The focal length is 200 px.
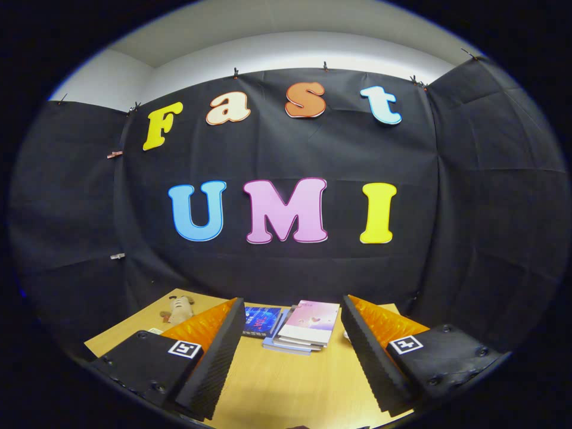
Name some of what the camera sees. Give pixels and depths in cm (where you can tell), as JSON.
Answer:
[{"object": "dark book", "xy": [261, 320], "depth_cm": 59.4}, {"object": "wooden table", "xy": [289, 388]}, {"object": "small plush toy", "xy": [179, 310], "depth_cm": 62.9}]

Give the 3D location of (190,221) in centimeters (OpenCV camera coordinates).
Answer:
(-48.0, 3.8, 89.8)

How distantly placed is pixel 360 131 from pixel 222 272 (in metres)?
1.032

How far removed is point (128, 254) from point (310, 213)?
112.6 centimetres

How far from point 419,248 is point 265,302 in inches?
32.92

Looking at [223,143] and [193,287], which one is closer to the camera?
[223,143]

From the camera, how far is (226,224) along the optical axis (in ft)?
2.884

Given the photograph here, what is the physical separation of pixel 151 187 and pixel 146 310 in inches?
29.94

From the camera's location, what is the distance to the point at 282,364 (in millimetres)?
420

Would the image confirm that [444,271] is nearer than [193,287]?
Yes

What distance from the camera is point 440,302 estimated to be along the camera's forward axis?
2.144ft

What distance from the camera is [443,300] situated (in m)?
0.641

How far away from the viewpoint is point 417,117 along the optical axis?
75.0cm

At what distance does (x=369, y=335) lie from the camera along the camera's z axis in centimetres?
7.9

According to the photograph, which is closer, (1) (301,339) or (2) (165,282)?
(1) (301,339)

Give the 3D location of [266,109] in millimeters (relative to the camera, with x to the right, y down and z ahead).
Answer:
(-100, -591, 832)

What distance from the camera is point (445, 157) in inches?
27.85

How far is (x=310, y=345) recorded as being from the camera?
1.477 ft
